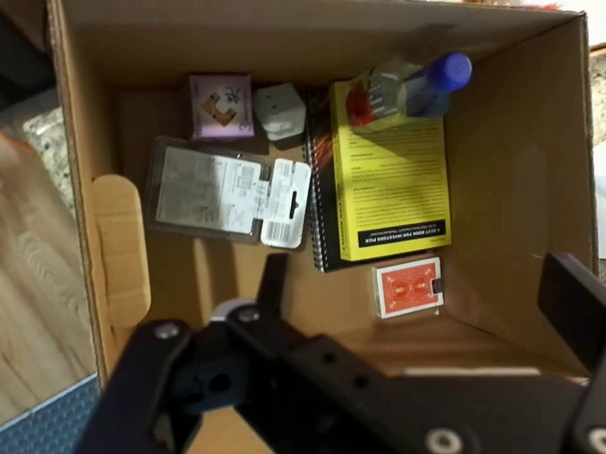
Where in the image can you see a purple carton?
(219, 104)

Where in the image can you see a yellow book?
(392, 182)

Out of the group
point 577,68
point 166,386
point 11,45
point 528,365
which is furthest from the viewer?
point 11,45

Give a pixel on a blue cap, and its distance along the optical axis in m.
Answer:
(452,72), 0.366 m

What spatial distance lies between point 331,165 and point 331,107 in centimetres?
6.9

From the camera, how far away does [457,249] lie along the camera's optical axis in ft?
1.895

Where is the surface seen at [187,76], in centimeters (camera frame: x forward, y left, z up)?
(46.7, 11.3, 14.9)

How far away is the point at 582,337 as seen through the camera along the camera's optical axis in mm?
129

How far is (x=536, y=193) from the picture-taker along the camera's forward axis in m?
0.434

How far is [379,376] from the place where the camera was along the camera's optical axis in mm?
87

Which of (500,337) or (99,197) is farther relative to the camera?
(500,337)

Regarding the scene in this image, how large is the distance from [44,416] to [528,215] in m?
1.407

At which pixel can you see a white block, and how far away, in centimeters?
[279, 113], 49.9 centimeters

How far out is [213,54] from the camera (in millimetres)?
407

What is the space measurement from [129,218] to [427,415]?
291mm

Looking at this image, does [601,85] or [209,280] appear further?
[601,85]

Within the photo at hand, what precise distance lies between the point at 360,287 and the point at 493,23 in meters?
0.344

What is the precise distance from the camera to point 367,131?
52.4 cm

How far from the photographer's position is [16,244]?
1.281 metres

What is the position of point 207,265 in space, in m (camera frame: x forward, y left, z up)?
(0.544, 0.109, -0.044)

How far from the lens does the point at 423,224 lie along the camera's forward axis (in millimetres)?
571

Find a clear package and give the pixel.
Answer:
[210,192]
